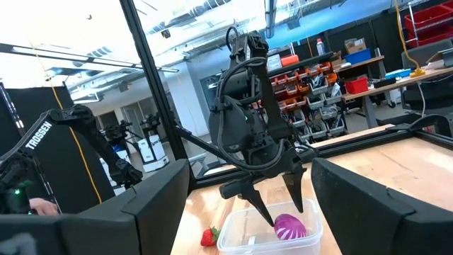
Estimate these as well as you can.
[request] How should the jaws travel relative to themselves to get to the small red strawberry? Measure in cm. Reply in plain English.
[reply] The three-part move needed to put the fingertips on the small red strawberry is 4.7 centimeters to the left, 31.8 centimeters down and 26.3 centimeters forward.
